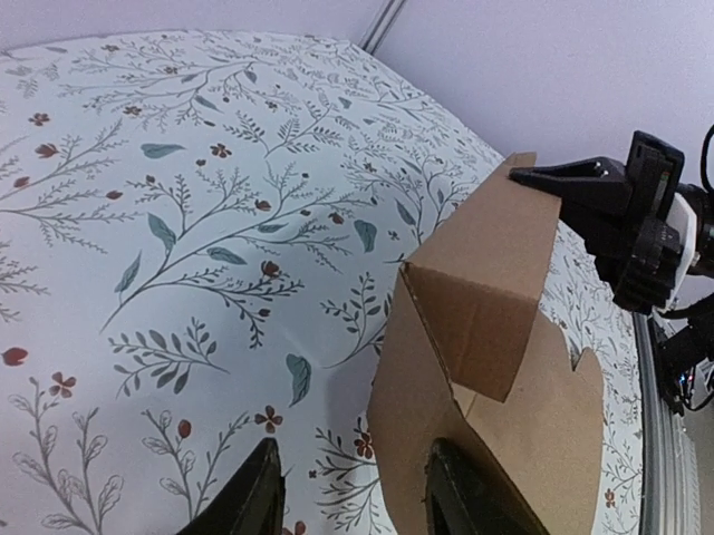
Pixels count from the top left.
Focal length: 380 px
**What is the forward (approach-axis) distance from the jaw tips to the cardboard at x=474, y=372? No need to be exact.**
0.04 metres

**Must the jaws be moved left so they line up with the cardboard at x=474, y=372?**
nope

